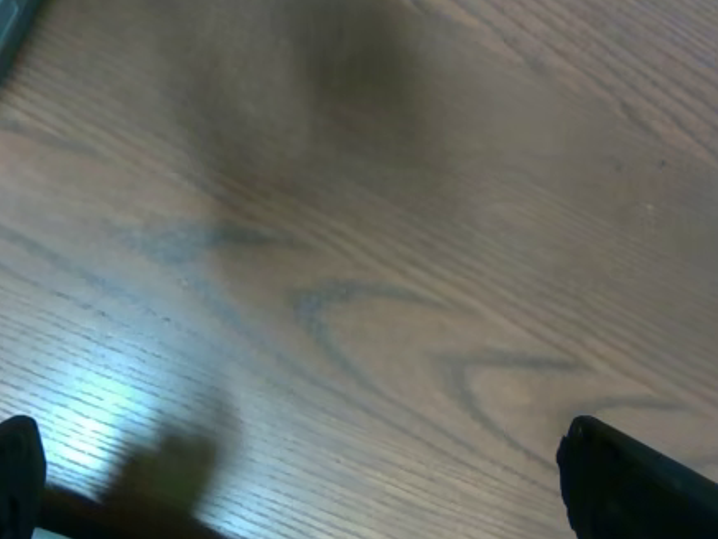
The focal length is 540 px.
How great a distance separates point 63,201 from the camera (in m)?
0.296

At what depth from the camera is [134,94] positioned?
1.017ft

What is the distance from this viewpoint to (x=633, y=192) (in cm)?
42.5

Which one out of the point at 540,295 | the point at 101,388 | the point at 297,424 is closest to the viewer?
the point at 101,388

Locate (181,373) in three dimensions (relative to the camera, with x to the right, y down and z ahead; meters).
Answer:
(-0.108, 0.063, 0.316)

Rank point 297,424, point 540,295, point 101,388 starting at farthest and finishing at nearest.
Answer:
point 540,295 → point 297,424 → point 101,388

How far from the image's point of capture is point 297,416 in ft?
1.110

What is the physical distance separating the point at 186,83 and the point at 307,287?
149 mm

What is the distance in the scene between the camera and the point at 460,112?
38.0 cm

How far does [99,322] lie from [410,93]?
251 millimetres

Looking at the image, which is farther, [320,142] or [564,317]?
[564,317]

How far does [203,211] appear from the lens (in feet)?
1.057

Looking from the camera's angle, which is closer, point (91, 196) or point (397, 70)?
point (91, 196)

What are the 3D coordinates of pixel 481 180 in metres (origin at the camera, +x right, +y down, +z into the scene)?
(0.084, -0.062, 0.385)

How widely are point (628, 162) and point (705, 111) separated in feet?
0.281

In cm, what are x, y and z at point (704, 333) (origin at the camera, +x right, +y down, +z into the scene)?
(26.2, 4.9, 44.2)

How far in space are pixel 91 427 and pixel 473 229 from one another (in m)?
0.277

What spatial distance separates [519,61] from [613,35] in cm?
8.5

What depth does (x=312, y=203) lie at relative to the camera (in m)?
0.345

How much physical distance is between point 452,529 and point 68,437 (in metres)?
0.255

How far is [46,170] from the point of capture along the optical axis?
29.3 cm

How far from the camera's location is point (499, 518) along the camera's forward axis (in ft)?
1.254

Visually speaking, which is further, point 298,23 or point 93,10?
point 298,23
